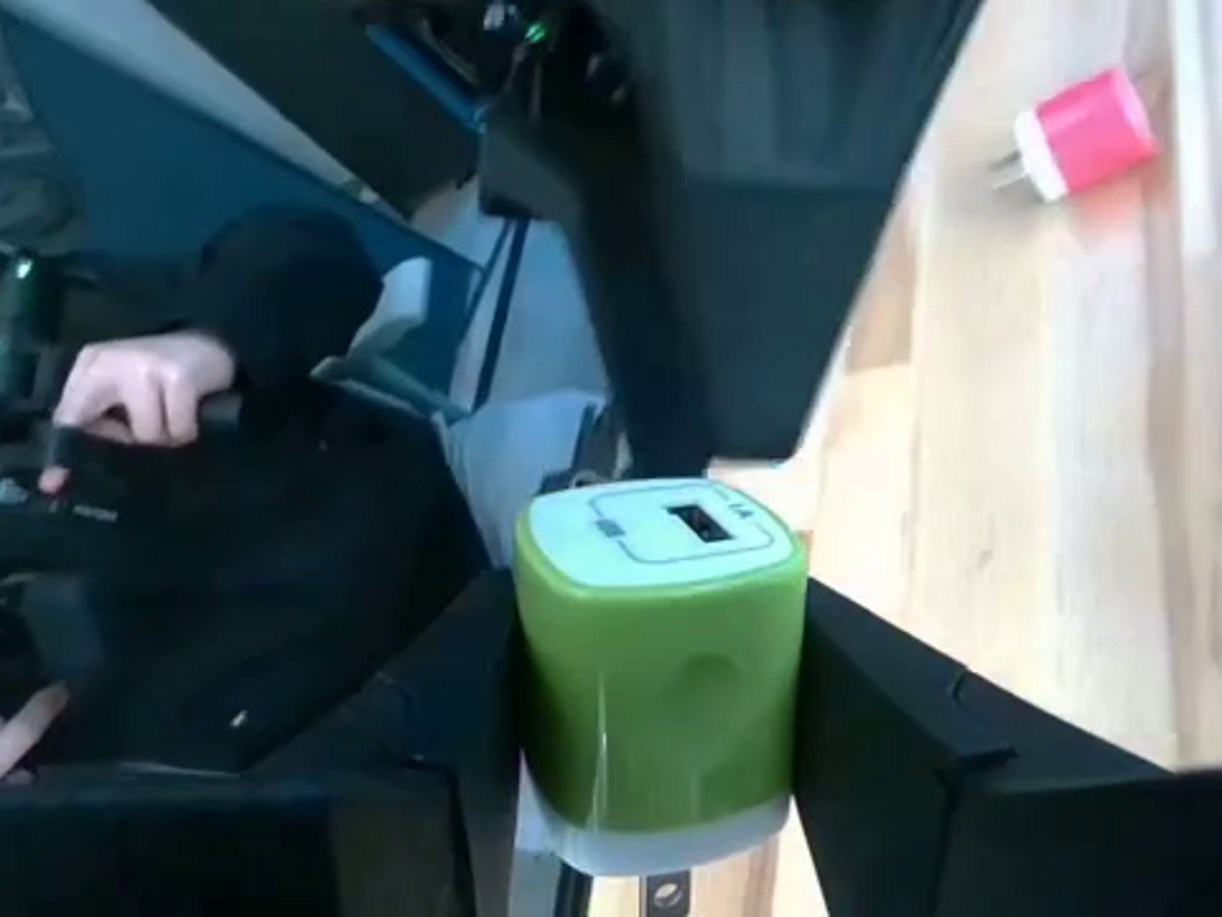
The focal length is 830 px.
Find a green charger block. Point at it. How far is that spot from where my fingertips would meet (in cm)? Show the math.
Where the fingertips would meet: pixel (663, 605), depth ≈ 10.9 cm
Green charger block: pixel (658, 564), depth ≈ 8.3 cm
Forward = object depth - fingertip depth = 8.3 - 10.9 = -2.6 cm
Right of the fingertips ≈ -0.3 cm
Down from the fingertips ≈ -0.8 cm
Total distance = sqrt(forward^2 + right^2 + down^2) = sqrt((-2.6)^2 + (-0.3)^2 + (-0.8)^2) = 2.7 cm
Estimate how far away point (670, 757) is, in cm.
8.5
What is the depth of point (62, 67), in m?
2.078
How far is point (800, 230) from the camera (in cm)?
10.4
